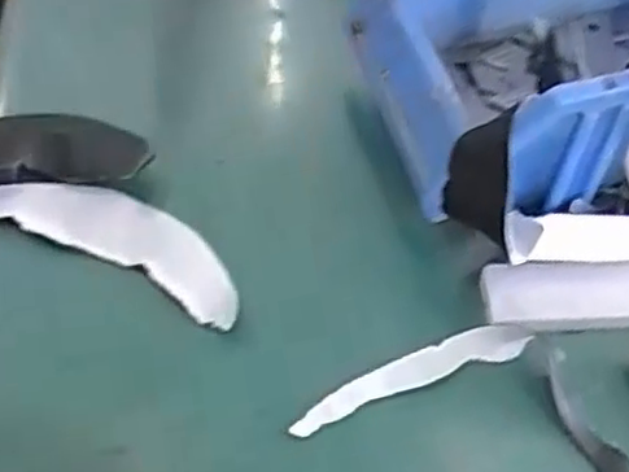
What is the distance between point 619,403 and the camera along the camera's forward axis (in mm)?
324

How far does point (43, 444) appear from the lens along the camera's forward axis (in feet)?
1.006

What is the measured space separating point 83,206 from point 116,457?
0.362 ft

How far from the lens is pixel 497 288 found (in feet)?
1.120

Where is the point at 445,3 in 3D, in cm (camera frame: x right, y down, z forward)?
(5.9, -10.6, 40.5)

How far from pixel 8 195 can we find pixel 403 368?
18.0 centimetres

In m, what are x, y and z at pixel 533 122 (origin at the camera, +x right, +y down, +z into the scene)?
(0.077, -0.040, 0.315)

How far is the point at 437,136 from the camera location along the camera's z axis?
34.7cm

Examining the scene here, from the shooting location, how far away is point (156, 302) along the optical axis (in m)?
0.342

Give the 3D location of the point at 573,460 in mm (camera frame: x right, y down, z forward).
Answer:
(91, 79, 314)

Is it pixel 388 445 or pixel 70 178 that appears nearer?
pixel 388 445

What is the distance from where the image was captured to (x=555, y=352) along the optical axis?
0.330 m

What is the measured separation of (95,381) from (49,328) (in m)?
0.031

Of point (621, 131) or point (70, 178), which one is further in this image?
point (70, 178)

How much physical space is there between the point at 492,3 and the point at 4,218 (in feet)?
0.787

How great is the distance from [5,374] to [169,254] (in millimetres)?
77

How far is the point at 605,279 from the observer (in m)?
0.343

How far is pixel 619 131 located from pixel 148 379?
0.196 metres

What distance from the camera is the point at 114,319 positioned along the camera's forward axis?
33.7 centimetres

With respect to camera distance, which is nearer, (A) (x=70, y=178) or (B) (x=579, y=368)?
(B) (x=579, y=368)

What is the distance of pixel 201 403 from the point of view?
31.7 cm
